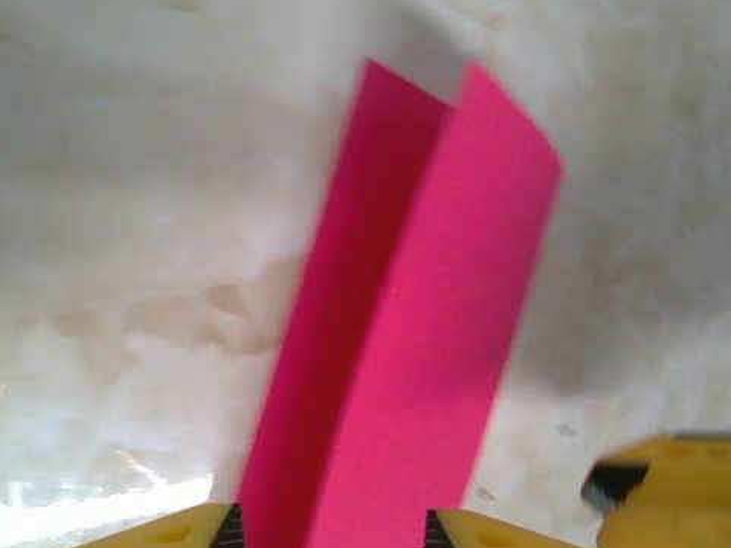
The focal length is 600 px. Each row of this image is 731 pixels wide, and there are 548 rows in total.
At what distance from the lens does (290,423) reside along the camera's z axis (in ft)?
0.57

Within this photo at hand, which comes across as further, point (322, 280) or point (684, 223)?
point (684, 223)

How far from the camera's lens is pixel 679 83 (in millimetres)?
269

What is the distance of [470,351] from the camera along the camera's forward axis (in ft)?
0.71

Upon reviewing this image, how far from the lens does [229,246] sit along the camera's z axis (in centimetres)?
15.3

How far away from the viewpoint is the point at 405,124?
0.18 m

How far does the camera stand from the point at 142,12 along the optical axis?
0.13 m

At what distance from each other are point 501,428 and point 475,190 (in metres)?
0.10

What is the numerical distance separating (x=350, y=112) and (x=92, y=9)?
0.07m

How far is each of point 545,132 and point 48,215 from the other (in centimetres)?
16.7

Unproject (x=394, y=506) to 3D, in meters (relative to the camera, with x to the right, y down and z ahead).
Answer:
(0.010, 0.081, 0.206)

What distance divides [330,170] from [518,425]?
13.7cm

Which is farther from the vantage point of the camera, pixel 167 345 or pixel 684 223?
pixel 684 223

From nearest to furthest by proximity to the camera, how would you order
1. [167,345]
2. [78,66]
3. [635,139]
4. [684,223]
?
[78,66] → [167,345] → [635,139] → [684,223]

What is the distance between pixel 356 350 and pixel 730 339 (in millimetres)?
272

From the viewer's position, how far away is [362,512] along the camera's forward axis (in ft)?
0.65

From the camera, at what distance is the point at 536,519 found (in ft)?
0.87

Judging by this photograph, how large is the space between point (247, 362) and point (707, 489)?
0.469ft

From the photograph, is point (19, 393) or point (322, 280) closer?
point (19, 393)

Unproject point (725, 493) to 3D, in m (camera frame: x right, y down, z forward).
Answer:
(0.108, 0.066, 0.181)

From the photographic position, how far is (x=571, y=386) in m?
0.26

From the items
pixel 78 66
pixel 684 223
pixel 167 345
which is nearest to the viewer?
pixel 78 66

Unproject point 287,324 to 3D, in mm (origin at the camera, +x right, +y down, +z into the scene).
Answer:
(-22, 14, 167)
